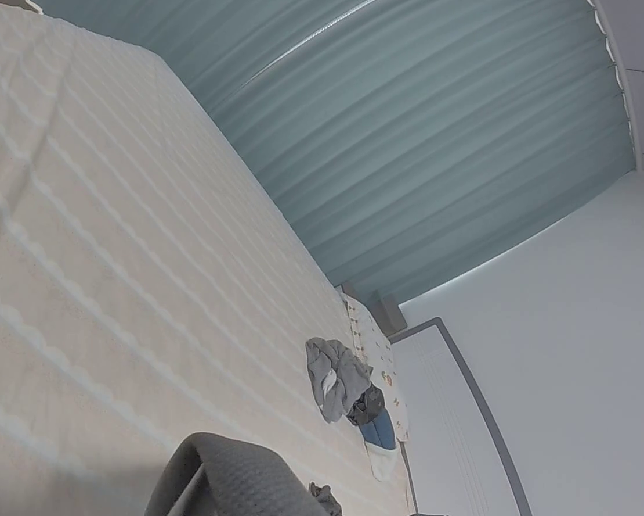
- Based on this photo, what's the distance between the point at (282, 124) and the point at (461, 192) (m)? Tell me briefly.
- Somewhere around 1.12 m.
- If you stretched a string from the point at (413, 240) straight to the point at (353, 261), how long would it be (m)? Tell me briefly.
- Roughly 0.40 m.
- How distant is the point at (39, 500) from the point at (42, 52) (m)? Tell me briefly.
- Looks like 0.71 m.
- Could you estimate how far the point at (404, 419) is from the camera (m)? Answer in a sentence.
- It's 1.28 m away.
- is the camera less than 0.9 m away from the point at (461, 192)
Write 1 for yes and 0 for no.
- 0
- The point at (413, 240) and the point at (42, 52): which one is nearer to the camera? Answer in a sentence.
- That would be the point at (42, 52).
